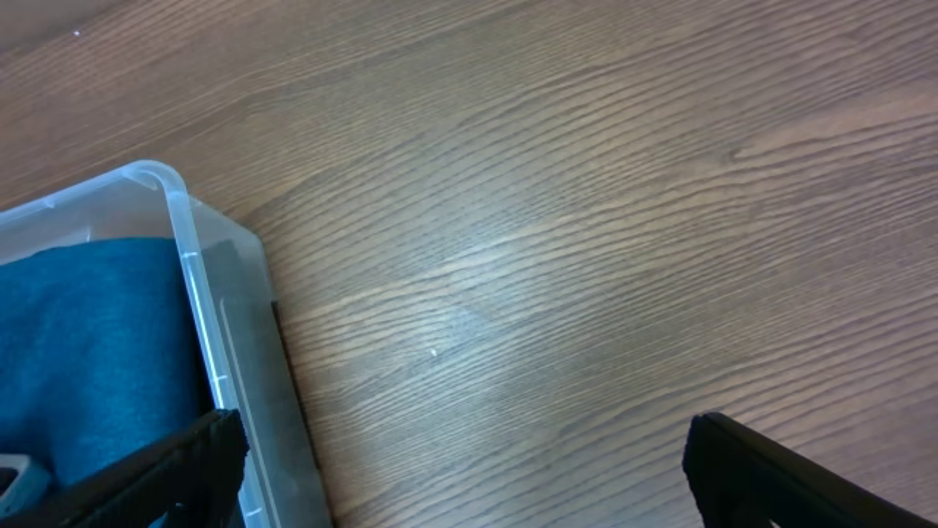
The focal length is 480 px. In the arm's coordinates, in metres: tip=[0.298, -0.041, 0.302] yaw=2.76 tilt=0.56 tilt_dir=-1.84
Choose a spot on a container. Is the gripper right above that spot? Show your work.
Container: pixel (132, 203)
Going straight down, the gripper lands at: (492, 350)
Gap right in the picture ~ -0.261 m
Gap up in the picture ~ 0.109 m
Picture right, in the arm's axes = (cos(yaw), sin(yaw)) = (cos(2.76), sin(2.76)) = (-0.928, 0.372)
Picture up, in the arm's axes = (-sin(yaw), cos(yaw)) = (-0.372, -0.928)
Move = gap right * picture right + gap up * picture up = -0.261 * (-0.928, 0.372) + 0.109 * (-0.372, -0.928) = (0.202, -0.198) m
Goal = tip + move = (0.298, -0.041) + (0.202, -0.198) = (0.500, -0.239) m
Distance to move = sqrt(0.202**2 + (-0.198)**2) = 0.283 m
Lined up (within 0.02 m)? 0.283 >= 0.02, so no
